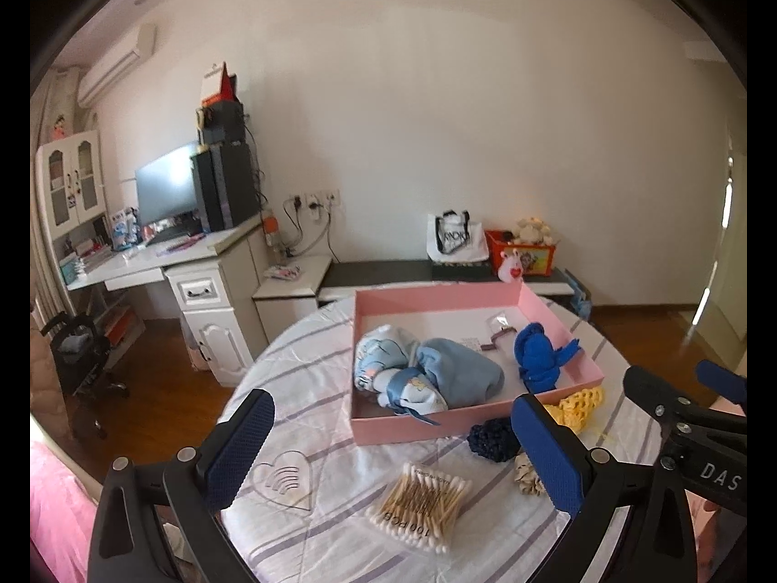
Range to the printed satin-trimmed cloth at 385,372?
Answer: Approximately 295 mm
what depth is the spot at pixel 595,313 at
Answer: Approximately 1636 mm
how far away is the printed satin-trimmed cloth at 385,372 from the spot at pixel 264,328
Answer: Approximately 1026 mm
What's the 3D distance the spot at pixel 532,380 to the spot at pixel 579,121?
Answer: Approximately 1444 mm
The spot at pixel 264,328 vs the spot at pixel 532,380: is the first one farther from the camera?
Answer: Yes
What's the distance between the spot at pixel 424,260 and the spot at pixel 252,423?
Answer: Approximately 1346 mm
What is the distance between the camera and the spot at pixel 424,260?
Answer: Approximately 1392 mm
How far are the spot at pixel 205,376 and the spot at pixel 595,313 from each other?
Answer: Approximately 2515 mm
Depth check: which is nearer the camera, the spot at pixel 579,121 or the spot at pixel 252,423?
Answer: The spot at pixel 252,423
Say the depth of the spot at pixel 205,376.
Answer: Approximately 1308 mm
